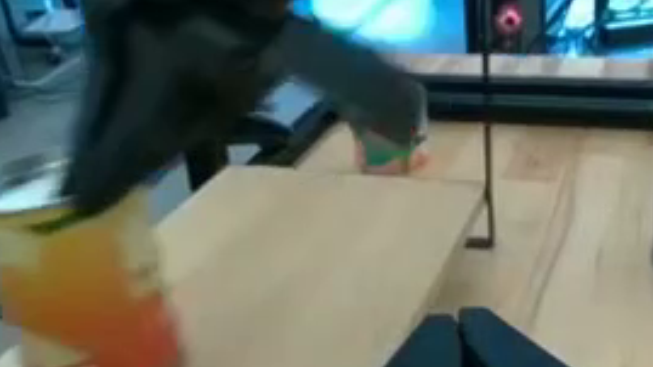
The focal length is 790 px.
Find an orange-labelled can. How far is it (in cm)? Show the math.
Pixel: (88, 309)
Opposite edges: (3, 314), (158, 257)
Apparent size = √((158 − 3)² + (314 − 257)²) = 165 px
Real size ≈ 6.7 cm
Distance = focal length × real size / apparent size = 790 × 6.7 / 165 = 32.1 cm
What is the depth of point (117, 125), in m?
0.291
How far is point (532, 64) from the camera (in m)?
0.825
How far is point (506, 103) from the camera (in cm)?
71.4
